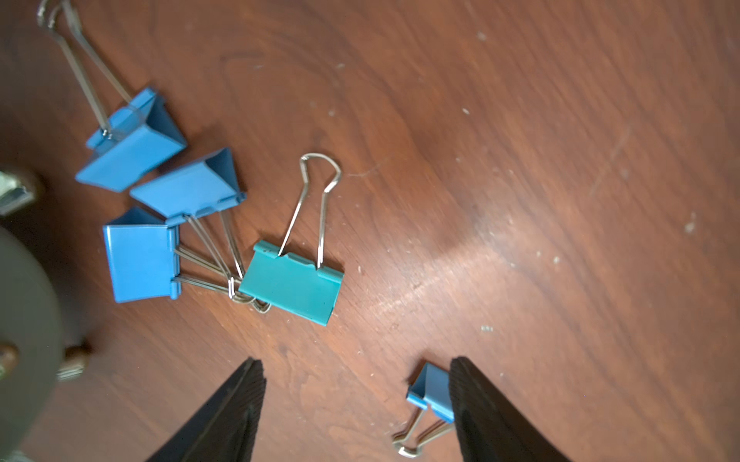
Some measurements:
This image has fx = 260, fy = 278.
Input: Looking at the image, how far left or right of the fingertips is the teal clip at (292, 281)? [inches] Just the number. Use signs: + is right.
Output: -1.5
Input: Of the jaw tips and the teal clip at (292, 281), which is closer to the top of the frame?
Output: the teal clip at (292, 281)
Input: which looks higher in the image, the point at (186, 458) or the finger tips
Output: the finger tips
